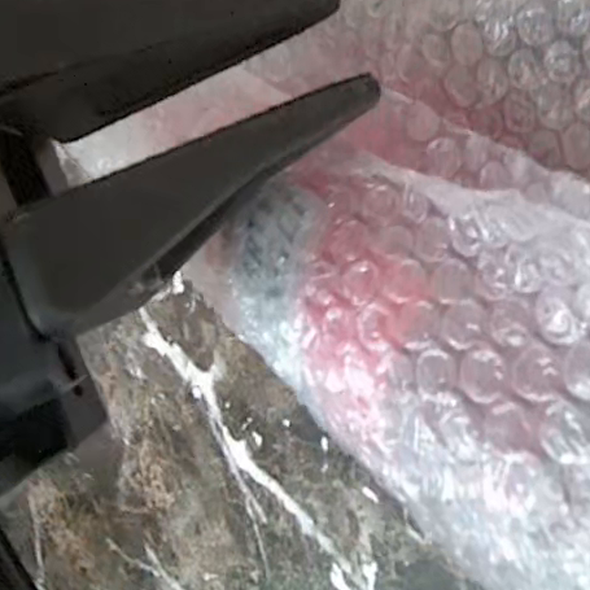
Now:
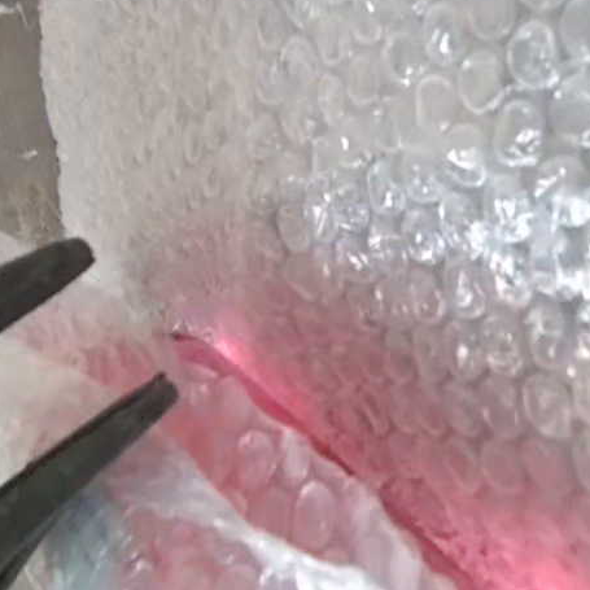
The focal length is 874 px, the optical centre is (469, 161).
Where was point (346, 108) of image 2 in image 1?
out of view
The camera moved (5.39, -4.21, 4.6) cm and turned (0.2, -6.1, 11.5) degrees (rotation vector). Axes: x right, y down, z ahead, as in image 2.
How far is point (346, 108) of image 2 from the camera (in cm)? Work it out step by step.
In image 1: out of view, so can't triangulate
Depth by eye ~ 17.2 cm
